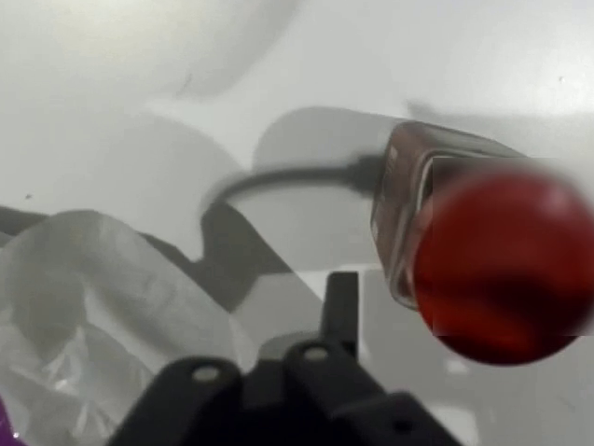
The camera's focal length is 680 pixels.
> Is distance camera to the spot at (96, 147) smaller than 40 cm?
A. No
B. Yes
B. Yes
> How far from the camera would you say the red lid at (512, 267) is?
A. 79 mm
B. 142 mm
B. 142 mm
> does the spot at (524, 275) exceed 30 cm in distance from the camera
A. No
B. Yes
A. No
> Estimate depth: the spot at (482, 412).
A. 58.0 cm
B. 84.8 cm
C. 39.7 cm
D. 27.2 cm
D. 27.2 cm
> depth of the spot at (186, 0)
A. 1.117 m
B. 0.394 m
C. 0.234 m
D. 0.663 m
C. 0.234 m
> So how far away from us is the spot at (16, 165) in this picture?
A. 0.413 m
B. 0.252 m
B. 0.252 m
